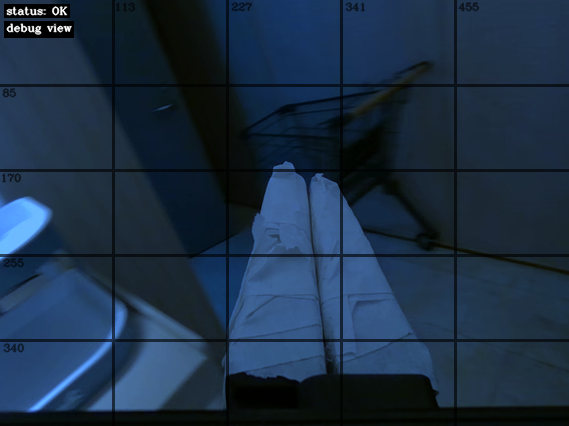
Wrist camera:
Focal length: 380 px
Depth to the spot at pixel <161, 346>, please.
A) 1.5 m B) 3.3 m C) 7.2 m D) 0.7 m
D) 0.7 m

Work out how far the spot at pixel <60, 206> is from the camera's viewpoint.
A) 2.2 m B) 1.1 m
B) 1.1 m

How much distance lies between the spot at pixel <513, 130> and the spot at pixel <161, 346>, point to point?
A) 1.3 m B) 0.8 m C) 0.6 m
A) 1.3 m

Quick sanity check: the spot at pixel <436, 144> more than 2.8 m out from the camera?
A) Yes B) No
B) No

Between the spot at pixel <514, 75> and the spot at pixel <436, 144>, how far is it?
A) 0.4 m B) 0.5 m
A) 0.4 m

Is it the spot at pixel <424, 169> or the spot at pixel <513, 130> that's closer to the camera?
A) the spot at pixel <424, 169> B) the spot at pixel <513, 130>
B) the spot at pixel <513, 130>

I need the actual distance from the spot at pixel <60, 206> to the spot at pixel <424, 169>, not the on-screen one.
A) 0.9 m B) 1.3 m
B) 1.3 m

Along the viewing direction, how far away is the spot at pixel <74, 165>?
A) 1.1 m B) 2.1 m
A) 1.1 m

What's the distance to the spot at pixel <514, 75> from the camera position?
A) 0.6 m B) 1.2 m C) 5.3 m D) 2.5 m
B) 1.2 m

